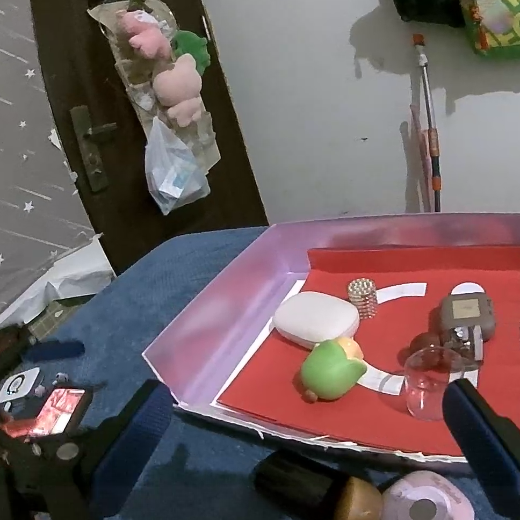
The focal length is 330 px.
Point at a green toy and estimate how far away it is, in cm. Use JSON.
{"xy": [331, 371], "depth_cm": 22.0}
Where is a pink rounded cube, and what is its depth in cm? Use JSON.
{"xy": [429, 515], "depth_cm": 12.6}
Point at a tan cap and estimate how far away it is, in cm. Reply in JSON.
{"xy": [358, 510], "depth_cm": 13.4}
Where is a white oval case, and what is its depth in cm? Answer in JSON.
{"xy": [316, 318], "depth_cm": 28.5}
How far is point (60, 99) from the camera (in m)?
0.586
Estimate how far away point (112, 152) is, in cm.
77.7
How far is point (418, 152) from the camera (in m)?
1.106
